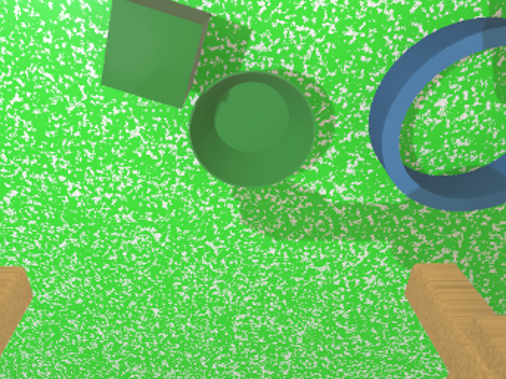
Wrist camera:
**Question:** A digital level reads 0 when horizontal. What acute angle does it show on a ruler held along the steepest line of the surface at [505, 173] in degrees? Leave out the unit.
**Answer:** 90

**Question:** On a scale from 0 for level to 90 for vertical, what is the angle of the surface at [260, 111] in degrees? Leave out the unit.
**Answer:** 0

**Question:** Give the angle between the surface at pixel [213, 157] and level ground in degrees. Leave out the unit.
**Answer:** 64

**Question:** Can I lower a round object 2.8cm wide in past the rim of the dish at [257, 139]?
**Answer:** Yes

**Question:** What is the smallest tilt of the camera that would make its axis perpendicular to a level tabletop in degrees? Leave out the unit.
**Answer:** 32

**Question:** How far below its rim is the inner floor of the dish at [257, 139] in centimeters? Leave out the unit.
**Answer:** 2.0

